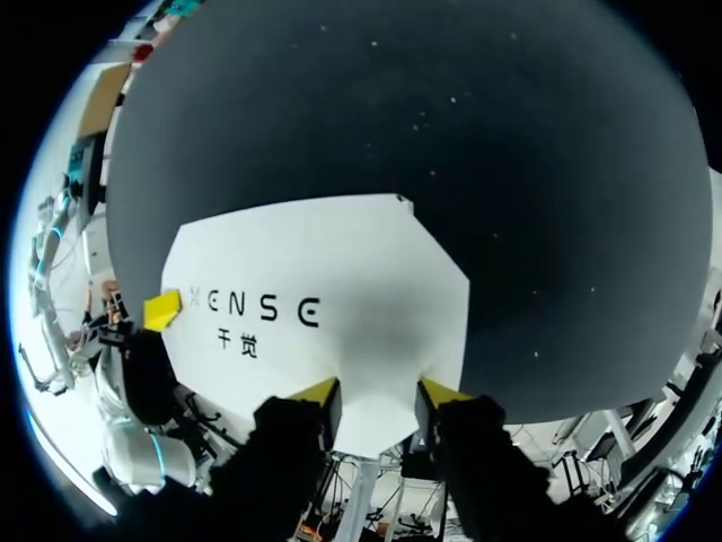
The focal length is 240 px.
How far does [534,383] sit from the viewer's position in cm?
17.1

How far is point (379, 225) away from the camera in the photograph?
11.6 cm

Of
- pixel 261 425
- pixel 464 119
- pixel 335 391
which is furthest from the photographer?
pixel 464 119

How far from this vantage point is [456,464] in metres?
0.05

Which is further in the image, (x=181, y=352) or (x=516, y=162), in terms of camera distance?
(x=181, y=352)

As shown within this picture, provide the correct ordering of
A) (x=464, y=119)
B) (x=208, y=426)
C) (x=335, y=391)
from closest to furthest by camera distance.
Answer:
1. (x=335, y=391)
2. (x=464, y=119)
3. (x=208, y=426)

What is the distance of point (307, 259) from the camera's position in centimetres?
12.7

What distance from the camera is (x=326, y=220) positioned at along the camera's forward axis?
12.6 cm

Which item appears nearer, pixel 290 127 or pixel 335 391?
pixel 335 391

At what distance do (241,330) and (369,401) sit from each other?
0.309ft

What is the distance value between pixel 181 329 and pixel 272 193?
14.2 cm

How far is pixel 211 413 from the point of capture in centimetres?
200.7

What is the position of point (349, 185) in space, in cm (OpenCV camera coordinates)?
(-2.0, -7.1, 15.1)

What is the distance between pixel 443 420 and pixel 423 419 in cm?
2.1

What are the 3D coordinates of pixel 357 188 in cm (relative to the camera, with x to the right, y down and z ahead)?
(-1.4, -6.9, 15.1)

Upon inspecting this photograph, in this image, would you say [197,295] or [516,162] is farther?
[197,295]

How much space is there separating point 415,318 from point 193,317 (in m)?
0.17

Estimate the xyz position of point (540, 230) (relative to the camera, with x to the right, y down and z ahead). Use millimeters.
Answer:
(113, -40, 131)

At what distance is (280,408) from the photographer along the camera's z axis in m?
0.07

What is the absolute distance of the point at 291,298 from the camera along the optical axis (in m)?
0.13

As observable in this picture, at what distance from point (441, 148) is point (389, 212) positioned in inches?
2.50

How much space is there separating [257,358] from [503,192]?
192 mm

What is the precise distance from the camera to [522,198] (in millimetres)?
128
